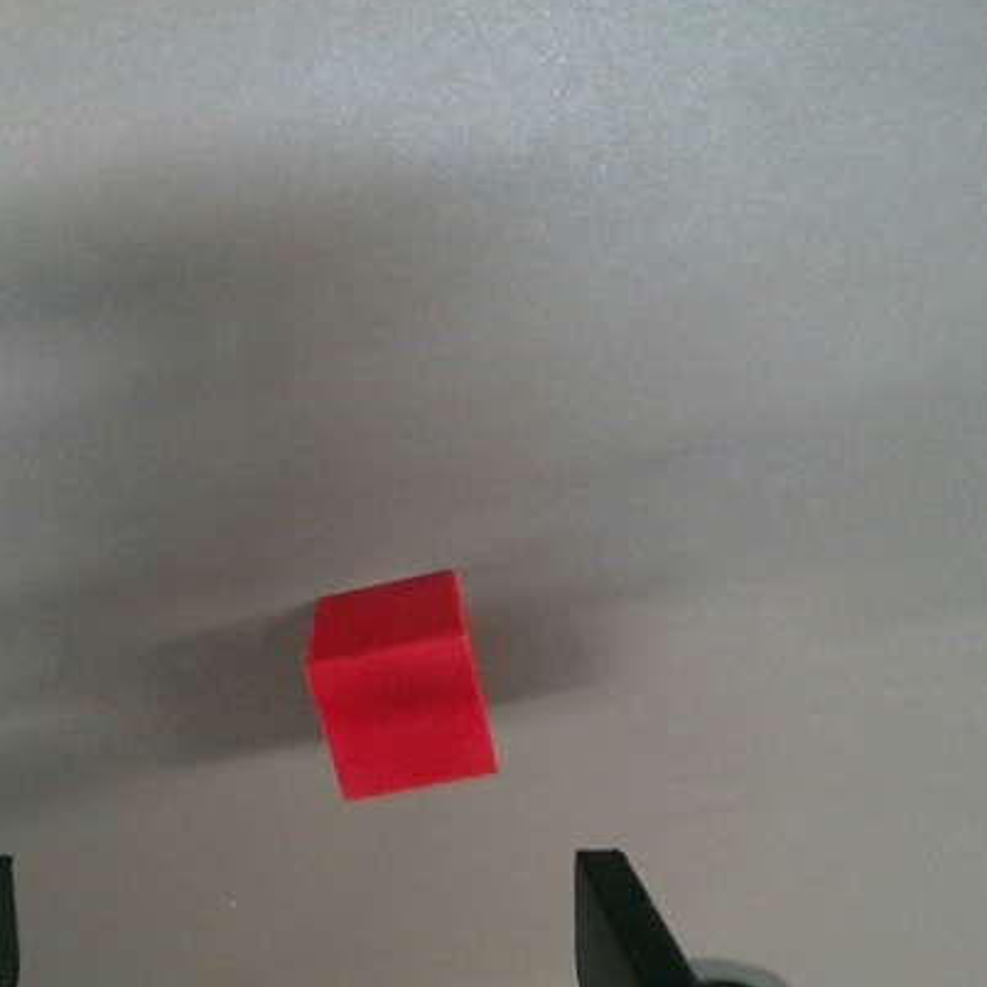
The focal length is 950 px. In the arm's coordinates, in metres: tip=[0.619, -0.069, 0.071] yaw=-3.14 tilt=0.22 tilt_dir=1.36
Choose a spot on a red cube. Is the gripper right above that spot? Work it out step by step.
Red cube: pixel (394, 678)
Going straight down, the gripper lands at: (317, 725)
Error right in the image ≈ 0.017 m
Error up in the image ≈ 0.012 m
Image right, in the arm's axes = (cos(yaw), sin(yaw)) = (cos(-3.14), sin(-3.14)) = (-1.000, -0.002)
Image up, in the arm's axes = (-sin(yaw), cos(yaw)) = (0.002, -1.000)
Move = error right · image right + error up · image up = 0.017 · (-1.000, -0.002) + 0.012 · (0.002, -1.000) = (-0.017, -0.012) m
Target = tip + move = (0.619, -0.069) + (-0.017, -0.012) = (0.602, -0.081) m
Length of the move = √((-0.017)² + (-0.012)²) = 0.021 m
Lined up (within 0.02 m)? 0.021 ≥ 0.02, so no
